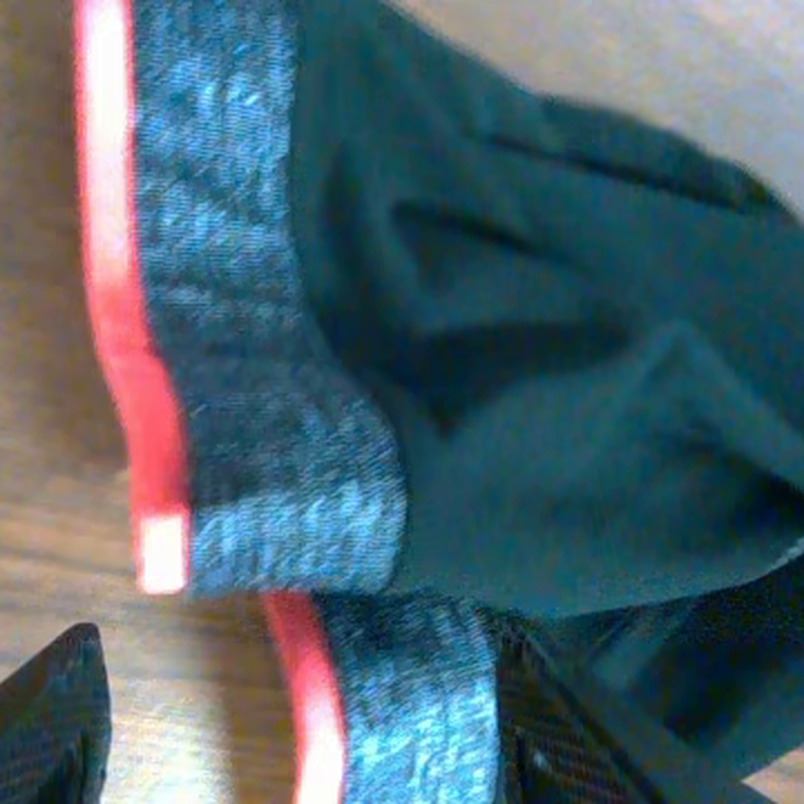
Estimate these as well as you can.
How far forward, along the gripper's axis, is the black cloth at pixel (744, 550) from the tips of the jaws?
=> 13.5 centimeters.
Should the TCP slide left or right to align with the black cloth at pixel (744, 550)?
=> From what I can see, right.
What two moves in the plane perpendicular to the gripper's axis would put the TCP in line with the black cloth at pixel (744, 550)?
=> Move the gripper 15.4 centimeters to the right and 8.5 centimeters down.
